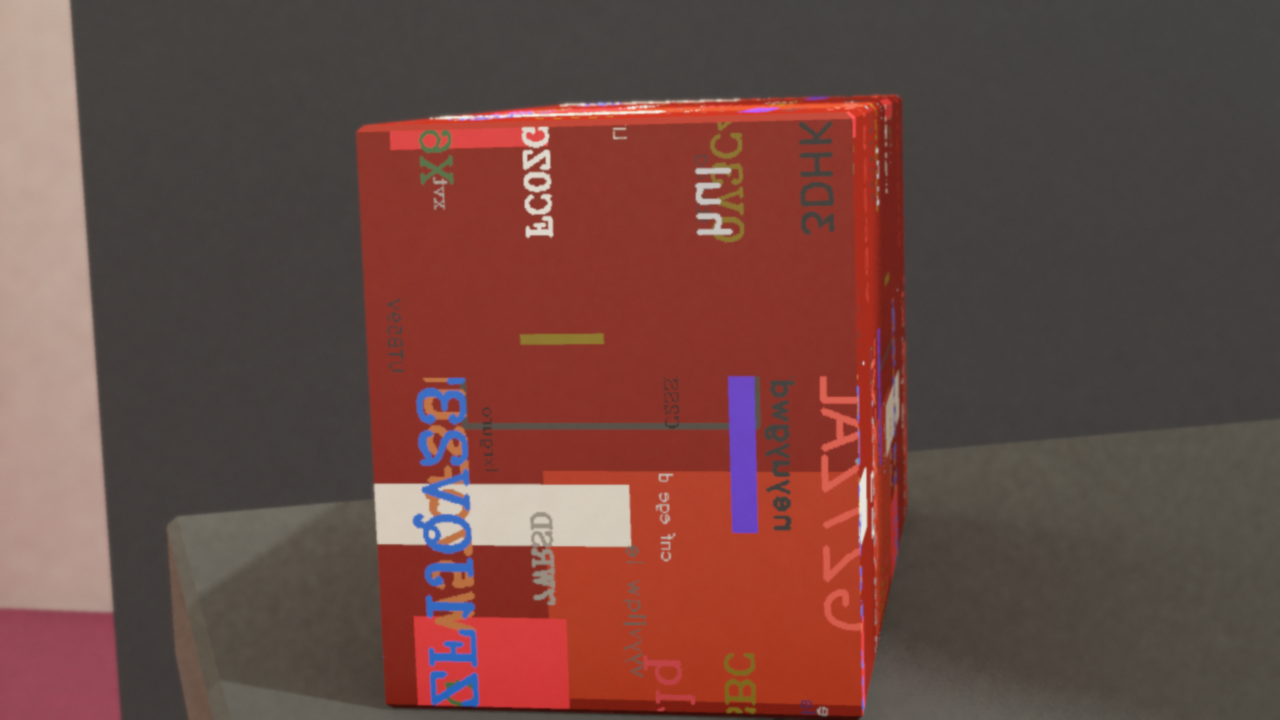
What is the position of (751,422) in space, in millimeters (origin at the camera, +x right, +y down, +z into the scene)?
(14, 8, 257)

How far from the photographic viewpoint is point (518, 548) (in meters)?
0.265

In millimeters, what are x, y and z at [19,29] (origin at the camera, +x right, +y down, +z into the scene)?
(-949, -505, 3069)

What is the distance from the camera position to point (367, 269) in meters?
0.263

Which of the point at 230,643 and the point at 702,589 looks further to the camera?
the point at 230,643

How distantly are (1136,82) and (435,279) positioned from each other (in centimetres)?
47.3

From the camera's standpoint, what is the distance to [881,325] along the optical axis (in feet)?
0.998

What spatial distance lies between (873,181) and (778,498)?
5.5 centimetres

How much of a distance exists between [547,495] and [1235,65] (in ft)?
1.630

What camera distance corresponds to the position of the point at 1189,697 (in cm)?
26.6

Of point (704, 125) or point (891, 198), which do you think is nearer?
point (704, 125)

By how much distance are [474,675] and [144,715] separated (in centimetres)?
38.0

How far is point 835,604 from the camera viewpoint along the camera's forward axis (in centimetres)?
25.8

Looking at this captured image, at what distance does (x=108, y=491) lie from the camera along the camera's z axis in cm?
60.7

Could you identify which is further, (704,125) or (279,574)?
(279,574)

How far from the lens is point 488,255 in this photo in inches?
10.22

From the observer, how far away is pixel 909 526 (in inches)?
14.52
